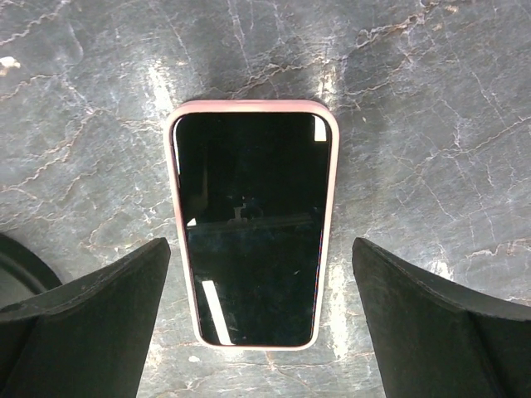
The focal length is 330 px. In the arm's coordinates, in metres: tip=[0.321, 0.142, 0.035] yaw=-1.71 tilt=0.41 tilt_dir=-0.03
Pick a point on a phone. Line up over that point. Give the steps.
Phone: pixel (253, 163)
Going straight down, the gripper lands at: (261, 228)
Error right in the picture ≈ -0.003 m
Error up in the picture ≈ 0.035 m
Picture right, in the arm's axes = (cos(yaw), sin(yaw)) = (cos(-1.71), sin(-1.71)) = (-0.139, -0.990)
Picture up, in the arm's axes = (-sin(yaw), cos(yaw)) = (0.990, -0.139)
Move = error right × picture right + error up × picture up = -0.003 × (-0.139, -0.990) + 0.035 × (0.990, -0.139) = (0.035, -0.002) m
New position = tip + move = (0.321, 0.142) + (0.035, -0.002) = (0.356, 0.140) m
Length of the move = √(0.035² + (-0.002)²) = 0.035 m
Already lined up (within 0.02 m)? 0.035 ≥ 0.02, so no
